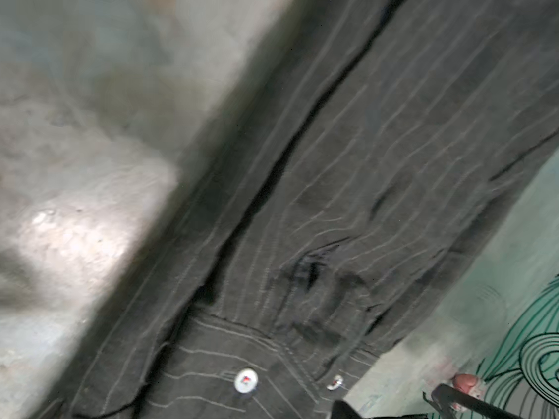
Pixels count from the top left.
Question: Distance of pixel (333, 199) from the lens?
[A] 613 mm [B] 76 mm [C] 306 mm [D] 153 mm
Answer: [D] 153 mm

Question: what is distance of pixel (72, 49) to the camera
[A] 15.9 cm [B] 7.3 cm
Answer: [B] 7.3 cm

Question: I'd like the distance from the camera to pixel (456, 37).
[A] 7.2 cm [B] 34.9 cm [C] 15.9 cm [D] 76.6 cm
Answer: [C] 15.9 cm

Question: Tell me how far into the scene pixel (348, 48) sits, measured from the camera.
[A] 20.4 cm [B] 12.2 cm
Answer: [B] 12.2 cm

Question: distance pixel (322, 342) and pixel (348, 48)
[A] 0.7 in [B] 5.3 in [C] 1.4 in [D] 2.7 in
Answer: [B] 5.3 in

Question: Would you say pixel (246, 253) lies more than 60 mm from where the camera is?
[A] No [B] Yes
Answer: [B] Yes

